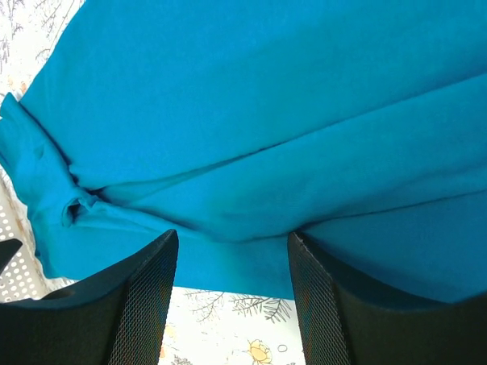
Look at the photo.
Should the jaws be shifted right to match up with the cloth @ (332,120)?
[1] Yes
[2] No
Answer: [1]
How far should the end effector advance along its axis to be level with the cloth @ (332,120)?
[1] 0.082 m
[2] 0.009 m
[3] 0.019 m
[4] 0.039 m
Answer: [3]
